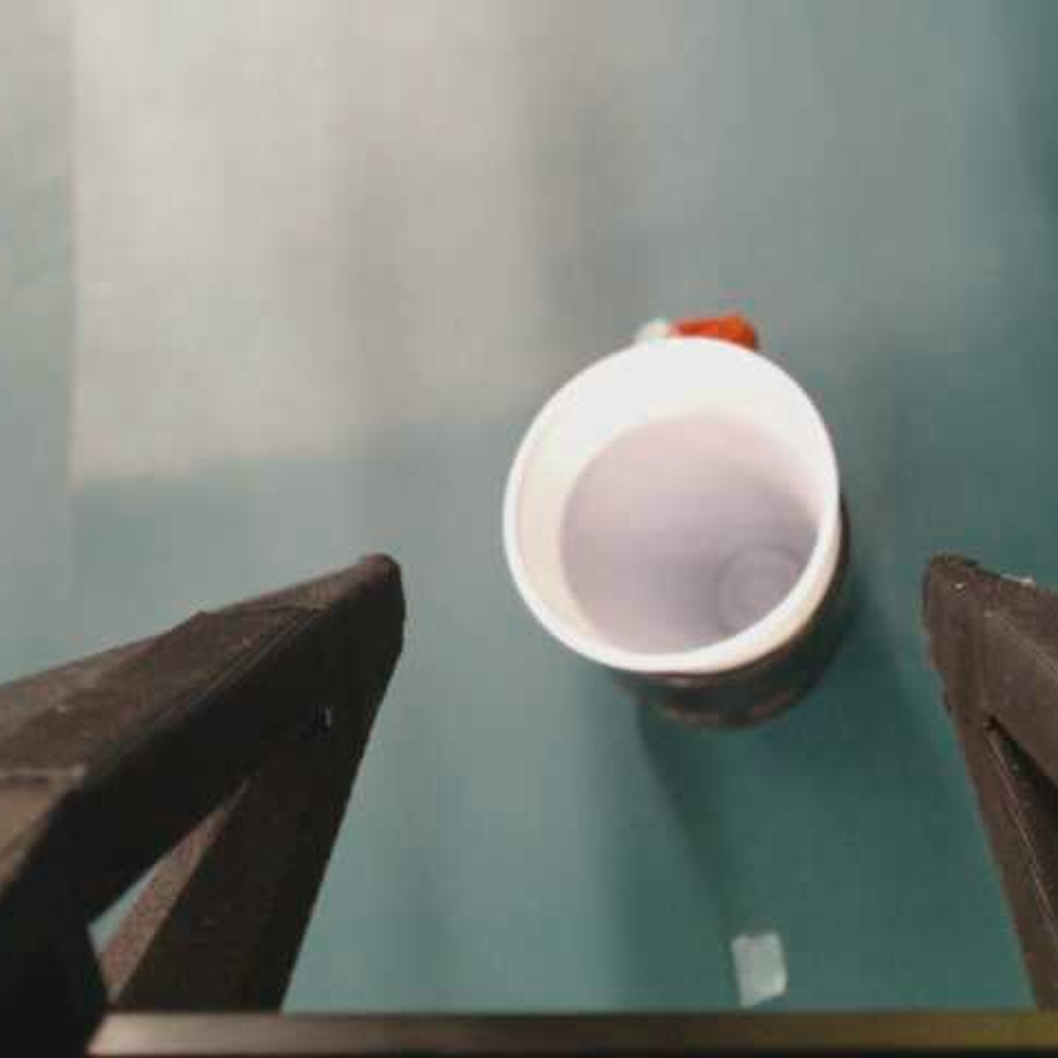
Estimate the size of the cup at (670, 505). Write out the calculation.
Actual span: about 9.6 cm
Edge pixels: (567, 382), (809, 670)
Apparent span = sqrt((809 - 567)^2 + (670 - 382)^2) = 376 px
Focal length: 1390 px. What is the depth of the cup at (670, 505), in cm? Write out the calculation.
Depth = focal length * actual span / apparent span = 1390 * 9.6 / 376 = 35.5 cm
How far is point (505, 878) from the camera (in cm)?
37.4
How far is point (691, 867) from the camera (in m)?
0.370
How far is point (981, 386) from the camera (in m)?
0.408
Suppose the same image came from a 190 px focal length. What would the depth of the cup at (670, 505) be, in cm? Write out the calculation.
Depth = focal length * actual span / apparent span = 190 * 9.6 / 376 = 4.9 cm
